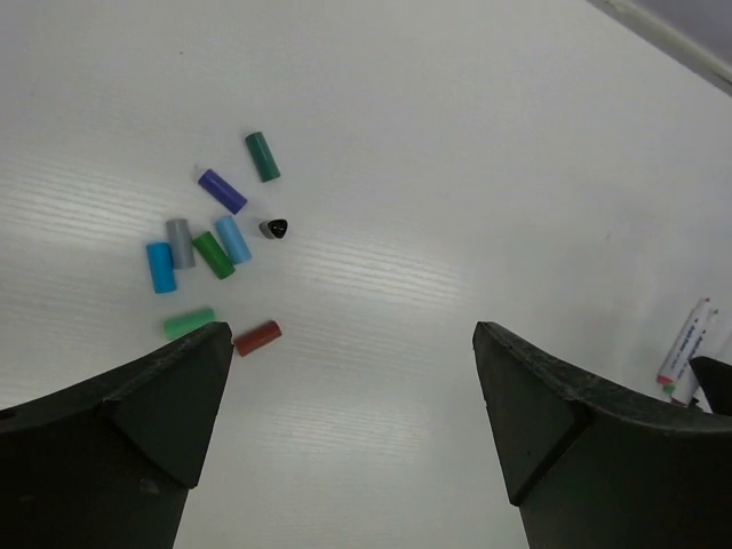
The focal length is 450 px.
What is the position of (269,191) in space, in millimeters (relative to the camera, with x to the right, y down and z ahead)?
(-66, -59, 294)

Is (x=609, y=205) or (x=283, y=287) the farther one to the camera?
(x=609, y=205)

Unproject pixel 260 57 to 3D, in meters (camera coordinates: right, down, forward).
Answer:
(-0.070, -0.144, 0.286)

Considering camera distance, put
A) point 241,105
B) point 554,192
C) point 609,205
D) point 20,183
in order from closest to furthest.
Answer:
1. point 20,183
2. point 241,105
3. point 554,192
4. point 609,205

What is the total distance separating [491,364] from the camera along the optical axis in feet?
0.429

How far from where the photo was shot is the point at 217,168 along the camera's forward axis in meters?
0.281

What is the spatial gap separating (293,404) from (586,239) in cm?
29.8

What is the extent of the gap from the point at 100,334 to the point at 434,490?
0.273 m

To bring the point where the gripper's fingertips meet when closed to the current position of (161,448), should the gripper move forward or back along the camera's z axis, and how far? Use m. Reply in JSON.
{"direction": "back", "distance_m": 0.049}

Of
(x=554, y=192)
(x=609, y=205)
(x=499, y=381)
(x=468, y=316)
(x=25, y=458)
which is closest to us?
(x=25, y=458)

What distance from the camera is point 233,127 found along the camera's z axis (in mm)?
282

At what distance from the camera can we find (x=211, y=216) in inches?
11.06

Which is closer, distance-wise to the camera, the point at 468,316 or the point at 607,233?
the point at 468,316

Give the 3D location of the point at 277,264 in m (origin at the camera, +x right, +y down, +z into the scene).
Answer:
(-0.062, -0.011, 0.300)

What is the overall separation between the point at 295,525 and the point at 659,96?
50.6 cm

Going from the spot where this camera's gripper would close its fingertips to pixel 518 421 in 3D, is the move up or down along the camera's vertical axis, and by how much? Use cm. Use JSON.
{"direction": "down", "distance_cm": 1.8}

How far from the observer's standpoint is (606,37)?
40.3cm

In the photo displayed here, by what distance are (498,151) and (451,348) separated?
0.539 ft

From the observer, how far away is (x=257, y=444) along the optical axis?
30.4 cm

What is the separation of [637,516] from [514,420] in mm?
47

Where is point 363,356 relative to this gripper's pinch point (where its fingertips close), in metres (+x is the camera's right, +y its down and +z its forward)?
(0.001, 0.039, 0.181)

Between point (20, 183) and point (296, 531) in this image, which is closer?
point (20, 183)

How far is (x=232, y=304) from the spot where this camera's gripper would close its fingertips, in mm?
164

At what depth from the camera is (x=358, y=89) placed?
0.313 meters

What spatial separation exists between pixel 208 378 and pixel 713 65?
1.976 ft

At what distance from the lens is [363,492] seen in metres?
0.339

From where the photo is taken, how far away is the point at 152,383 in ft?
0.316
